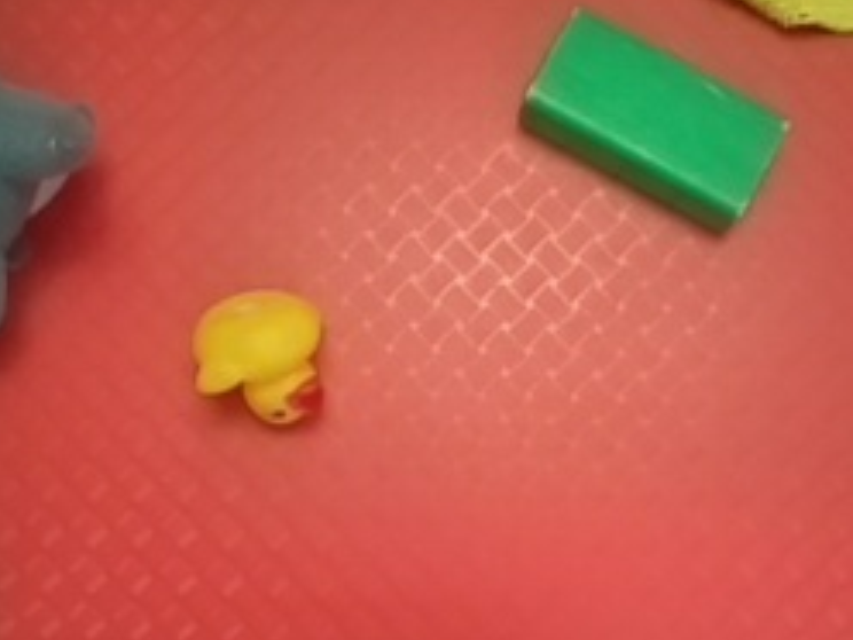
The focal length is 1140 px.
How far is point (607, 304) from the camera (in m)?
0.286
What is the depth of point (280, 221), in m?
0.285
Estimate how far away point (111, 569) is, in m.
0.279
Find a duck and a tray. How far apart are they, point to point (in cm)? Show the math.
Duck: pixel (266, 356), depth ~ 25.8 cm
Tray: pixel (813, 480), depth ~ 28.6 cm
Offset in the image plane ~ 13.5 cm
Depth offset = 28.6 - 25.8 = 2.8 cm
Total distance = sqrt(offset in the image plane**2 + depth offset**2) = sqrt(13.5**2 + 2.8**2) = 13.8 cm
